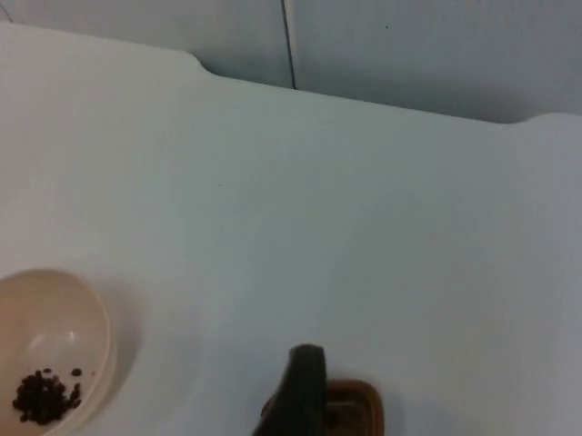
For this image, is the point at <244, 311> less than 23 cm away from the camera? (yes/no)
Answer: No.
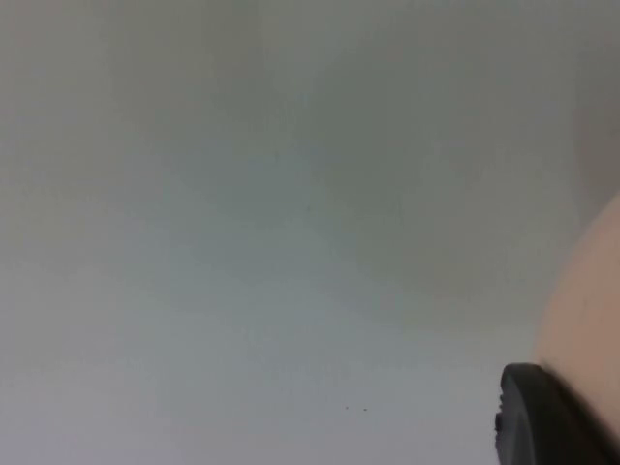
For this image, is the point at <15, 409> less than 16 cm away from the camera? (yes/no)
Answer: No.
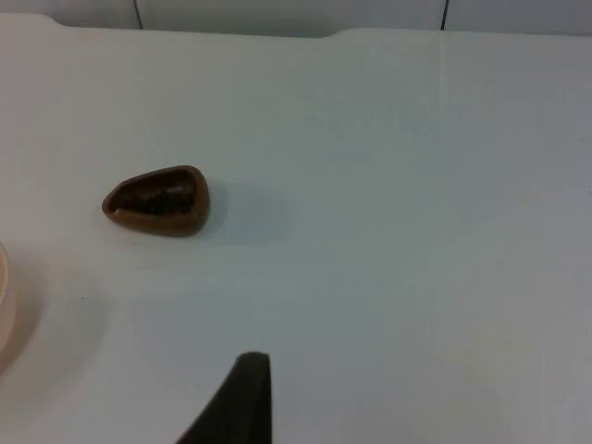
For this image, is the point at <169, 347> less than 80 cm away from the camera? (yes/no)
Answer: Yes.
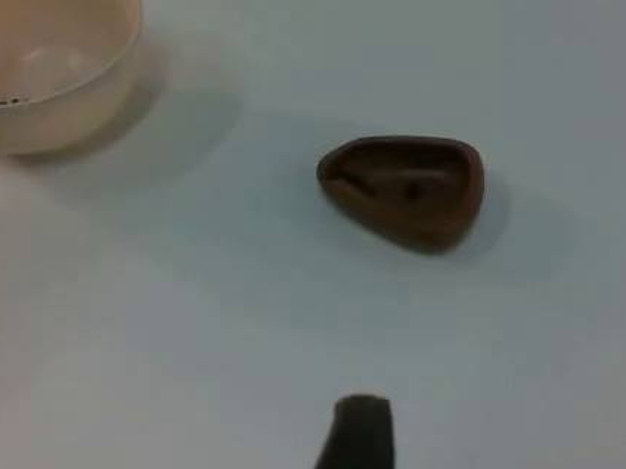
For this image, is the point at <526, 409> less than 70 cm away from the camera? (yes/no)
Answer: Yes.
